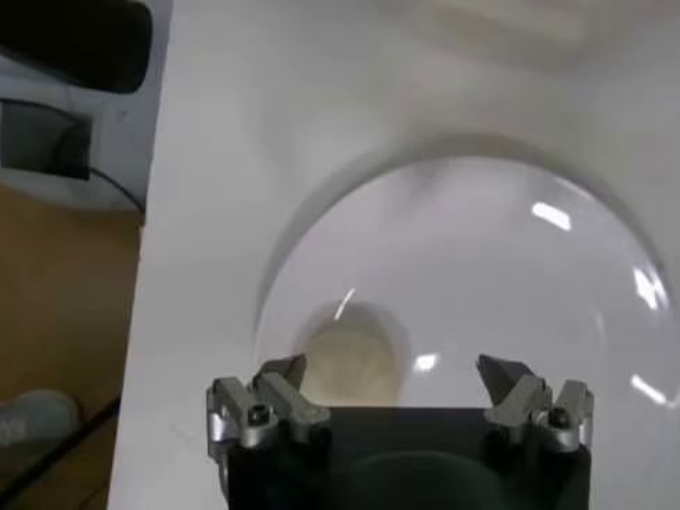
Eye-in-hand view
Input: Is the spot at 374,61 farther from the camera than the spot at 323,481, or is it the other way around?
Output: the spot at 374,61
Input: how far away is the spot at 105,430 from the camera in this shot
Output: 45.8 in
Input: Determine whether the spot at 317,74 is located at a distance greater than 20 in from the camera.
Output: no
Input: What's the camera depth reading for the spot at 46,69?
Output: 31.2 in
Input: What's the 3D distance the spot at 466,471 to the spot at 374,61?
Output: 11.9 in
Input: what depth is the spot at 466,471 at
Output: 5.1 in
